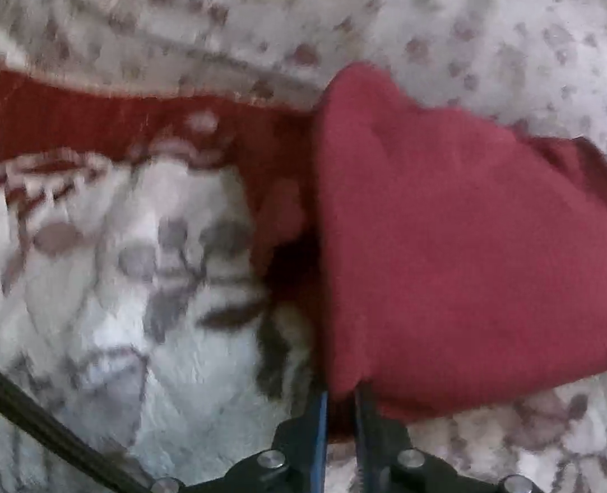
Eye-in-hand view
Operator: depth of the small dark red garment near (485, 262)
Tell me briefly.
Robot: 6.4 inches.
Operator: In this picture, how far from the camera is pixel (156, 409)? Tell me briefly.
Robot: Roughly 4.7 inches from the viewpoint.
Operator: depth of the floral blanket near (121, 290)
Answer in a sentence.
Robot: It's about 5.8 inches away.
Operator: Estimate the true distance between the floral blanket near (121, 290) and the small dark red garment near (485, 262). Tell me briefly.
Robot: About 7.2 inches apart.
